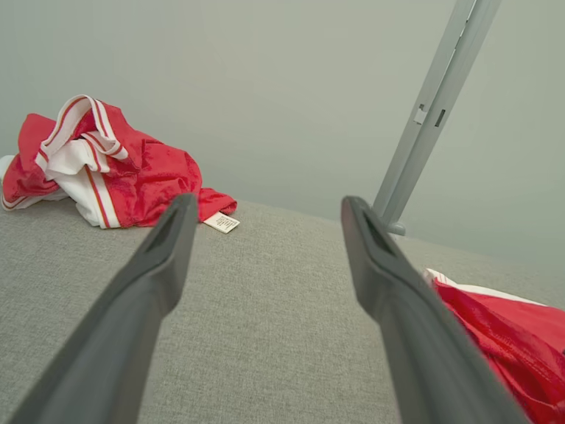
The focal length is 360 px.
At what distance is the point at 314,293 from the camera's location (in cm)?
33.2

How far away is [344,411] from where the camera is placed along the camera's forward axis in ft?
0.798

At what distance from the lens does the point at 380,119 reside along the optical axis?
709 mm

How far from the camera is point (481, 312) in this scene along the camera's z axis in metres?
0.274

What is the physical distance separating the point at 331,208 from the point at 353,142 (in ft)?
0.498

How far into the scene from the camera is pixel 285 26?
2.035ft

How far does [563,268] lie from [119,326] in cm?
108.7

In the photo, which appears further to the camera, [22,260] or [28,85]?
[28,85]

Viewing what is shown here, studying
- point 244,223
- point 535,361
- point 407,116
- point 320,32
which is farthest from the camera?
point 407,116

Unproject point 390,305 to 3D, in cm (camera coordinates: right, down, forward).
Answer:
(2.3, 2.0, 7.9)

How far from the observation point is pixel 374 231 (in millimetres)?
95

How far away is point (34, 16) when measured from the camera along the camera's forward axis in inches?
23.27

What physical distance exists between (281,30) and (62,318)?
0.573 metres

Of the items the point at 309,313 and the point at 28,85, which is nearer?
the point at 309,313

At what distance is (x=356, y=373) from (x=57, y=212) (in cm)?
30.5

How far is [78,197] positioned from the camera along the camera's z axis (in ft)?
1.064

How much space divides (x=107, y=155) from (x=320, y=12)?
469 millimetres

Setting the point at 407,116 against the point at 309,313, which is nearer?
the point at 309,313

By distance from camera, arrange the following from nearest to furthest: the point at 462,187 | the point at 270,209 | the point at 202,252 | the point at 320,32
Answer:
the point at 202,252, the point at 270,209, the point at 320,32, the point at 462,187

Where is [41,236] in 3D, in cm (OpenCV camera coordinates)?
(-21.4, 2.2, 30.3)

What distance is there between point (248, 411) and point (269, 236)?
0.197 metres

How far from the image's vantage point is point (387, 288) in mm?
81

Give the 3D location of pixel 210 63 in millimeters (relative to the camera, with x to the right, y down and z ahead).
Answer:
(-134, -278, 644)
